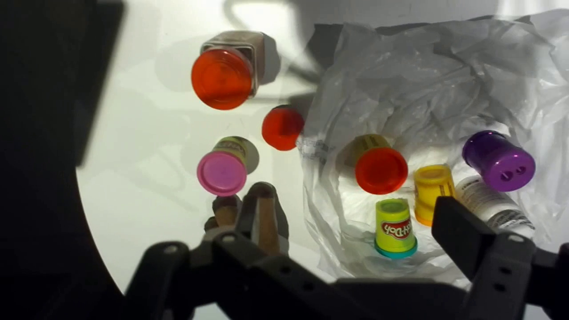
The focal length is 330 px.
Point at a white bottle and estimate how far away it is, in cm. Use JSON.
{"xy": [482, 202], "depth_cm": 32.9}
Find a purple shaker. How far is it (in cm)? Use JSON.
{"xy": [497, 160], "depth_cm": 30.6}
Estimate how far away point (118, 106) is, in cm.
36.1
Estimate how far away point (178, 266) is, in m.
0.099
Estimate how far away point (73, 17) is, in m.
0.314
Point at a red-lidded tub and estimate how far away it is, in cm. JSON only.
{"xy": [381, 171], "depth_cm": 32.2}
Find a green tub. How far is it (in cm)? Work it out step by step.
Location: (394, 227)
Endpoints: (395, 198), (395, 259)
Span in pixels = 259 − 198 = 61 px
Actual span ≈ 7.1 cm
Depth = focal length × actual span ÷ span in pixels = 330 × 7.1 ÷ 61 = 38.4 cm
